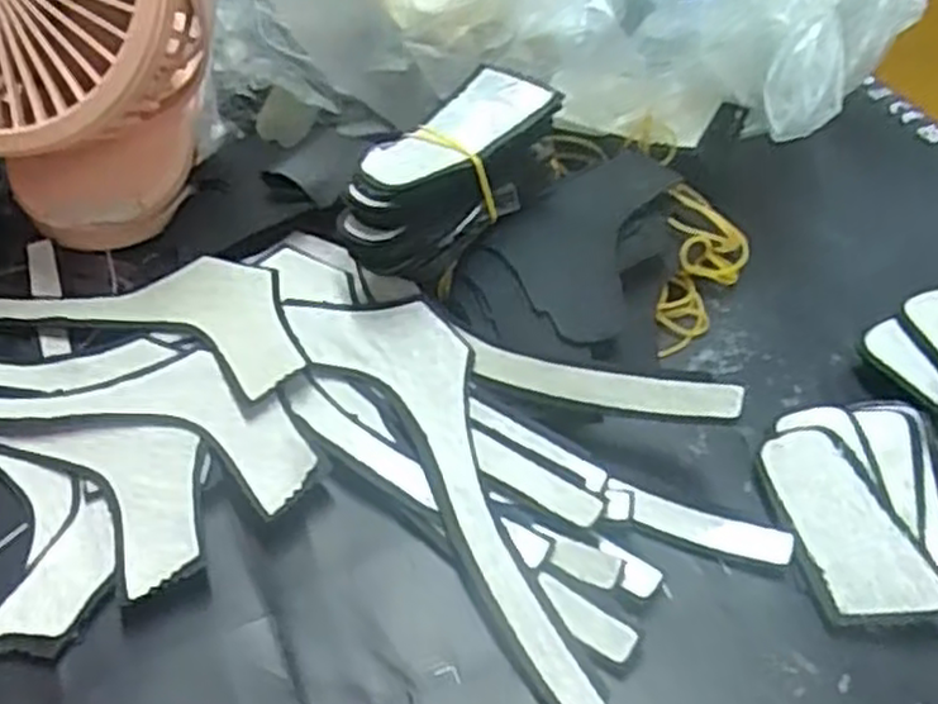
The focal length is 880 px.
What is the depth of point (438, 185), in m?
0.304
